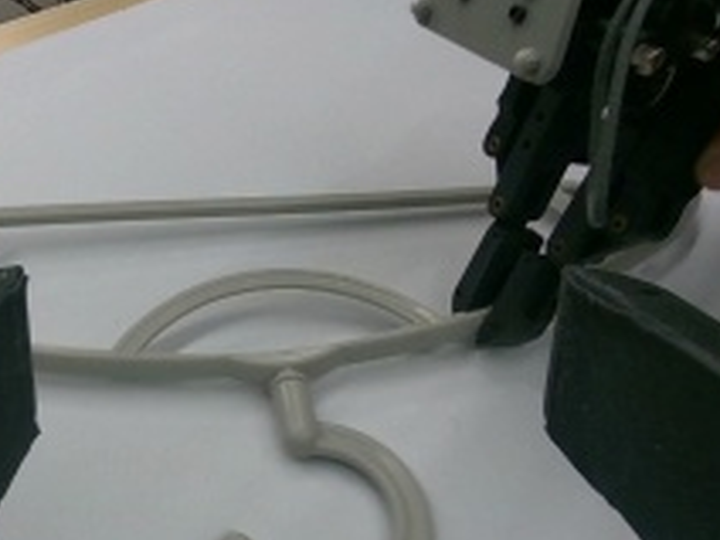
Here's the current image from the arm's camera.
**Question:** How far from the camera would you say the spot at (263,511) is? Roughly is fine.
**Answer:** About 0.22 m.

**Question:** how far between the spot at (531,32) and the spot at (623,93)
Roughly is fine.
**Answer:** I get 0.03 m.

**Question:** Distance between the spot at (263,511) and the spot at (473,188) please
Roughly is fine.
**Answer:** About 0.19 m, straight-line.

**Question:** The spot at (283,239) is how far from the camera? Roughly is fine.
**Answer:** It's about 0.32 m away.

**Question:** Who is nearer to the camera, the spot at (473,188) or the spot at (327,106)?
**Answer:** Closer: the spot at (473,188)

